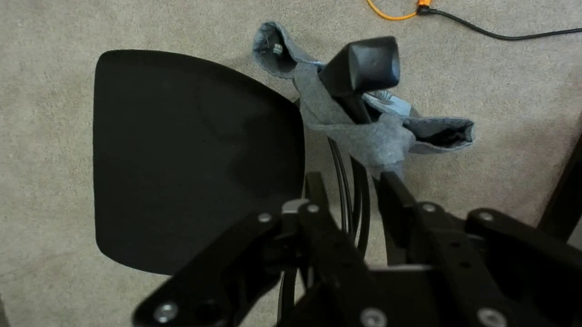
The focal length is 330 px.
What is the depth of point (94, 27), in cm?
111.5
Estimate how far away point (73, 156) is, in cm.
123.0
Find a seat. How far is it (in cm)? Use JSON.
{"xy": [191, 168], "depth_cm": 64.3}
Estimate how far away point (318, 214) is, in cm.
12.4
